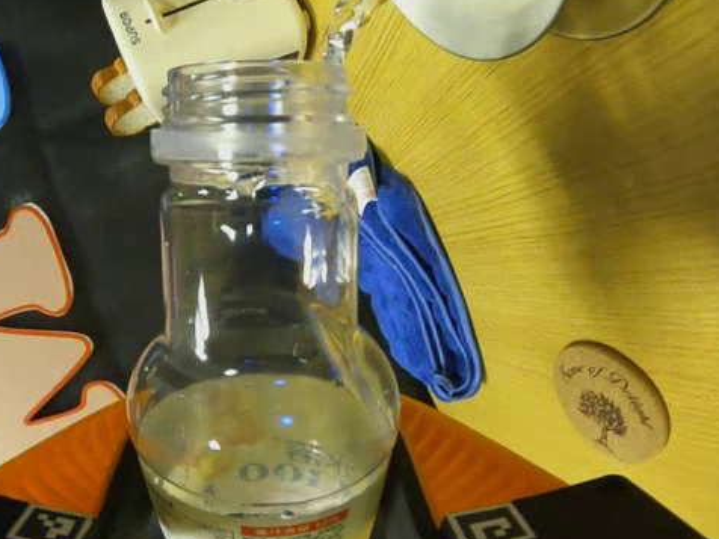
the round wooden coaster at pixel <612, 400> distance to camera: 236mm
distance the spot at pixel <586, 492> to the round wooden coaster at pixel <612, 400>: 183mm
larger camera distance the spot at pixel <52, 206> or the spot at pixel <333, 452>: the spot at pixel <52, 206>
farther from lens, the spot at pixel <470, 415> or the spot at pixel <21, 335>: the spot at pixel <470, 415>
